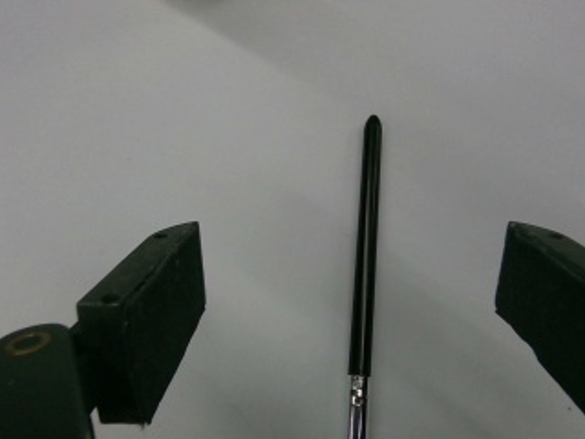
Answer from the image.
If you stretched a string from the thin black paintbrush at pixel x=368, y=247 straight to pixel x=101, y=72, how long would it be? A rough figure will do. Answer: 14 cm
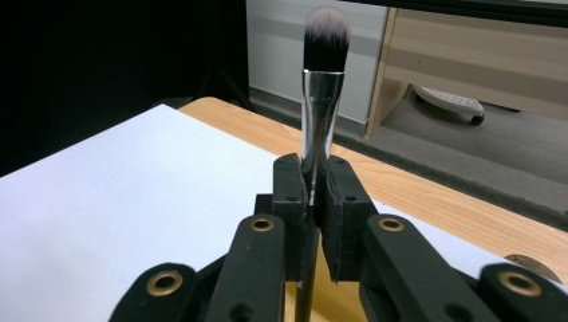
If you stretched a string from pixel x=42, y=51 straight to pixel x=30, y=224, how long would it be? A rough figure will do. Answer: 81 cm
